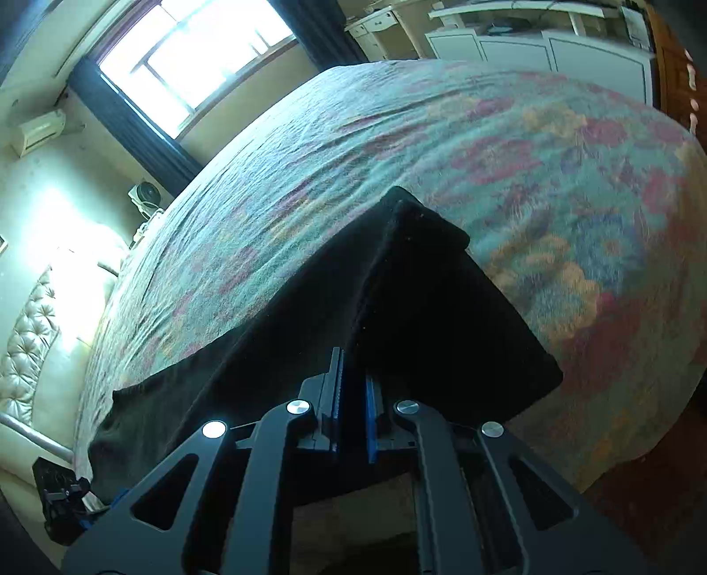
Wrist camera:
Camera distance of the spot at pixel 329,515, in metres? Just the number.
0.127
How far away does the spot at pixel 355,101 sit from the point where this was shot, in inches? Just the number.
19.9
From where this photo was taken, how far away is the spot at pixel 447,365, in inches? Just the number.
5.6
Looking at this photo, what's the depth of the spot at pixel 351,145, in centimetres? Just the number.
36.4
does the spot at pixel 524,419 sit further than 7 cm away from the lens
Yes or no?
Yes.
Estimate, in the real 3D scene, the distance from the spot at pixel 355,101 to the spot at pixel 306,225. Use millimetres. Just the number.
403
